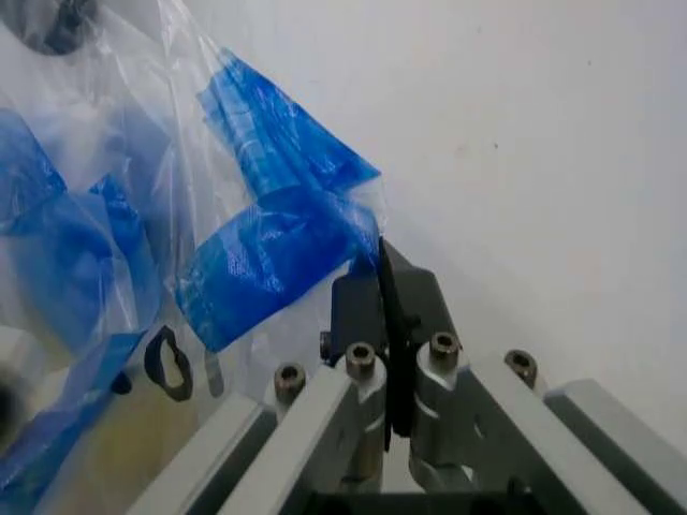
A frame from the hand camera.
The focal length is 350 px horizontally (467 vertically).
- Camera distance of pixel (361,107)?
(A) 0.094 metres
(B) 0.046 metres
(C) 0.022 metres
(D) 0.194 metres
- D
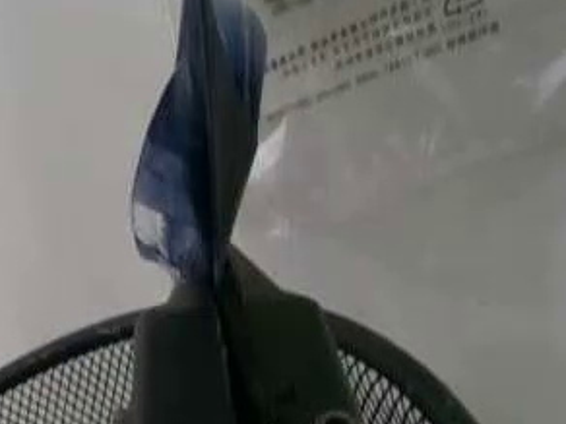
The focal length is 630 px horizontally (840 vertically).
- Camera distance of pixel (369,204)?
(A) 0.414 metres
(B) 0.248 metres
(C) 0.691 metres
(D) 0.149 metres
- A
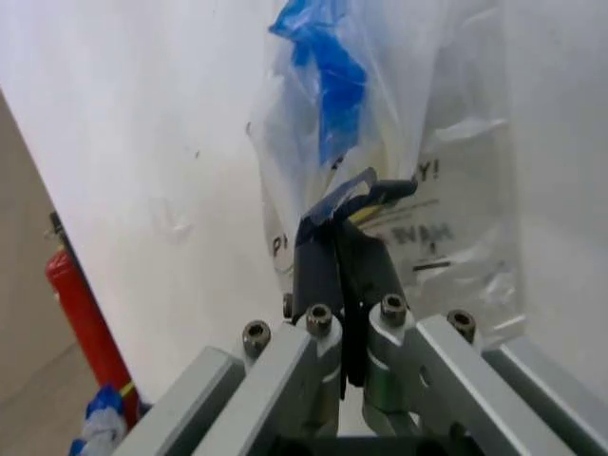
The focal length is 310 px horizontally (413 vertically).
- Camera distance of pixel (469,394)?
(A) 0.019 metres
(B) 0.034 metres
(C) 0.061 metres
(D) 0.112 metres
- C
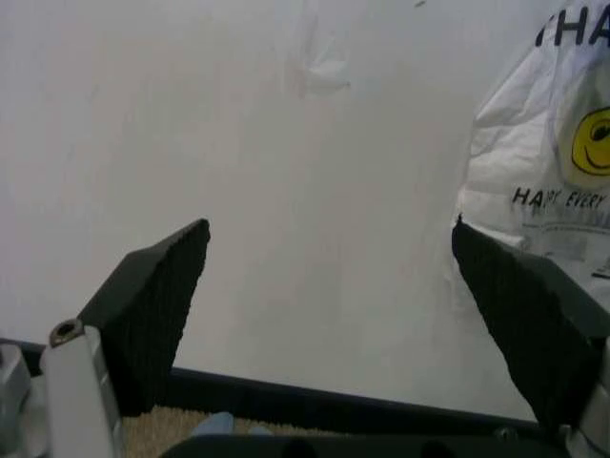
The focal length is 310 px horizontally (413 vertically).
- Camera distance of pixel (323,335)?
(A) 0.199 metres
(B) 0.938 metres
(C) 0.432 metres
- C
